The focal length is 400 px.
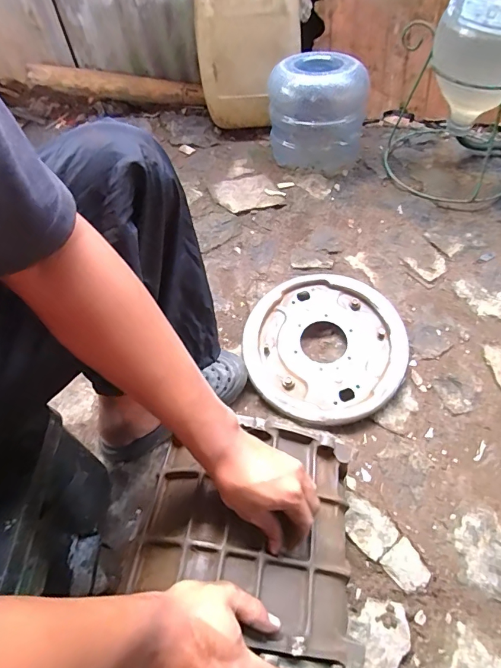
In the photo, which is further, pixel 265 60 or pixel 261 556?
pixel 265 60

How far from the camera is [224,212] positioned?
3.295 feet

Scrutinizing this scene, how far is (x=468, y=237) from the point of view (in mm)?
899

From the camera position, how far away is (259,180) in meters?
1.060

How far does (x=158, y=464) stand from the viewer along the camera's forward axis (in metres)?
0.700

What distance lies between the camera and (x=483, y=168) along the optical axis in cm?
101.0

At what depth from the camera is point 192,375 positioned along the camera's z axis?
0.397 m

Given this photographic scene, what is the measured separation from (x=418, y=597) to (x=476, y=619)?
0.239 feet

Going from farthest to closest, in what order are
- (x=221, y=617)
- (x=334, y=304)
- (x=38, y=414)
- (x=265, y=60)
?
(x=265, y=60) → (x=334, y=304) → (x=38, y=414) → (x=221, y=617)

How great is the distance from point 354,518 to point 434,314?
433 millimetres

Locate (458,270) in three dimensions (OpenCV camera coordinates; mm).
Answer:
(464, -143, 861)

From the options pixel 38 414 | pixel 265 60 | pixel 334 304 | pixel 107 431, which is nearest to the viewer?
pixel 38 414

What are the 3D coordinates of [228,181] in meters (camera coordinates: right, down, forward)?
(-0.056, -0.417, 1.057)

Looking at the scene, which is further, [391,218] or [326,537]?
[391,218]

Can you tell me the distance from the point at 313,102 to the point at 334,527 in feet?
2.919

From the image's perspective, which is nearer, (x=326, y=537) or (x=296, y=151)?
(x=326, y=537)

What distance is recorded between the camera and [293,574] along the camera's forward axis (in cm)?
45.9

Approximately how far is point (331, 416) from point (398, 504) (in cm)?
16.0

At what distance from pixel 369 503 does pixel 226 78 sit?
1081 millimetres

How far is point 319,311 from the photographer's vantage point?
2.587ft

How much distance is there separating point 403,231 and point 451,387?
1.333 feet

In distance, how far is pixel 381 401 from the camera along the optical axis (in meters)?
0.694

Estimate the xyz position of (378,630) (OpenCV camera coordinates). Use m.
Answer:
(0.166, 0.374, 0.546)
